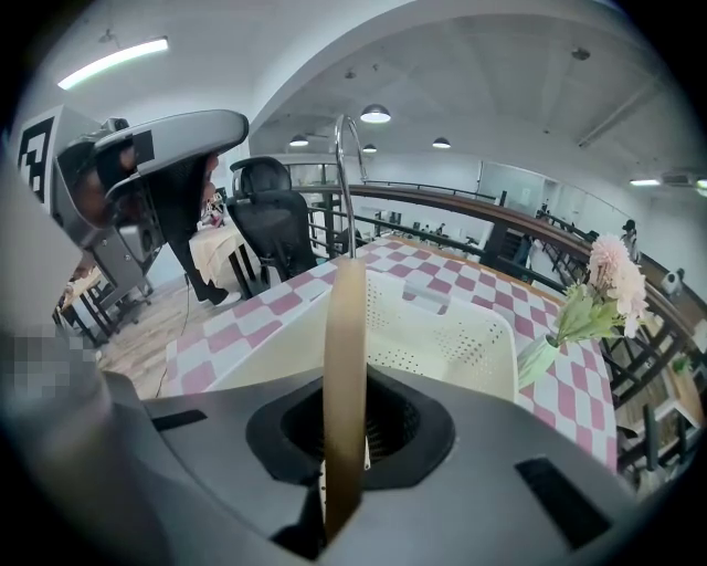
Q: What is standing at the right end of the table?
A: A vase of pale pink flowers
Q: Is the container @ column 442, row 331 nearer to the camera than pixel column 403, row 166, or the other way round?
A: The container @ column 442, row 331.
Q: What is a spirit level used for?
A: Checking that a surface is level
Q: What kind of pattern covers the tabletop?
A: A pink and white check
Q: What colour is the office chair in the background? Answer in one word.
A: Black
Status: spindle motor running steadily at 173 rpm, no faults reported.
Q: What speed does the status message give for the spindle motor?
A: The spindle motor is running at 173 rpm.
